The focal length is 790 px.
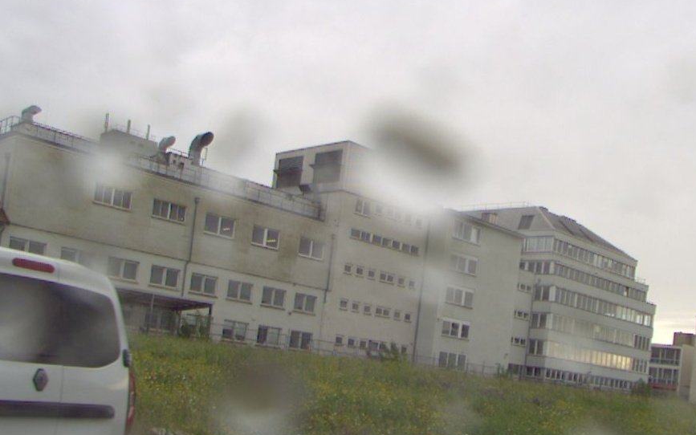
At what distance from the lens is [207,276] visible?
64.3m

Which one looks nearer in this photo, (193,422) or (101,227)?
(193,422)

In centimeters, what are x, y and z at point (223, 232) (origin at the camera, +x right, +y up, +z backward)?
(-1100, -132, -7113)

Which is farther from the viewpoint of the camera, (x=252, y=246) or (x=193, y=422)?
(x=252, y=246)

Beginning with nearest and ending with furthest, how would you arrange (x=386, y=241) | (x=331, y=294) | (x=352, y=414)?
1. (x=352, y=414)
2. (x=331, y=294)
3. (x=386, y=241)

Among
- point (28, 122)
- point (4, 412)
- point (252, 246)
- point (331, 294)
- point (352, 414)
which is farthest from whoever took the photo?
point (331, 294)

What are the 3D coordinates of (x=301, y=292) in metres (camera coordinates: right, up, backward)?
(-4.16, -6.41, -70.36)

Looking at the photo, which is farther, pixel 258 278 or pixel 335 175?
pixel 335 175

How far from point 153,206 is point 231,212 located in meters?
6.96

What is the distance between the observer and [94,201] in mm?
58184

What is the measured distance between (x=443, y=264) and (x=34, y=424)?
76.1 m

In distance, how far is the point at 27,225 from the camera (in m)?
54.8

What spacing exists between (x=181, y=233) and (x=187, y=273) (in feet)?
9.88

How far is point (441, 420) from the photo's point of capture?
13.2 metres

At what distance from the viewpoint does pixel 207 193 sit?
212 feet

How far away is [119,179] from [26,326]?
5737 cm

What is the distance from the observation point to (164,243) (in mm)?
61656

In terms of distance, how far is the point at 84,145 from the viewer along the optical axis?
200 feet

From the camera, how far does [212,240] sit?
6443 cm

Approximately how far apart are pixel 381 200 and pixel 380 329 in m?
12.0

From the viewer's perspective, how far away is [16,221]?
178 feet

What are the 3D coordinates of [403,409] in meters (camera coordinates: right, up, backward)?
(1.00, -3.33, -13.99)

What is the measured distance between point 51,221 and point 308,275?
23045 mm
